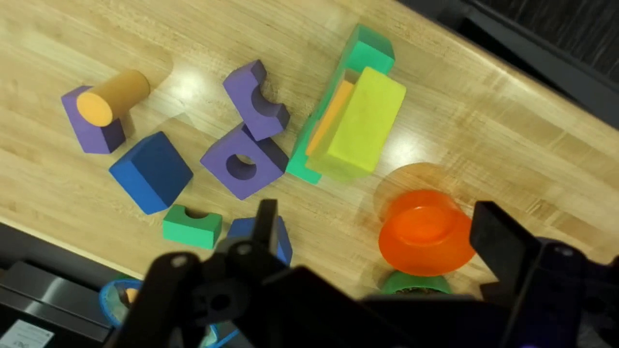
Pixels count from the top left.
longest extent of the orange cylinder: 83 mm
measured depth of the yellow triangle: 266 mm
depth reading for the orange cylinder: 373 mm
greater camera distance (the orange arch at (330, 118), the smaller green arch at (193, 231)): The smaller green arch
the orange cylinder width across: 38 mm
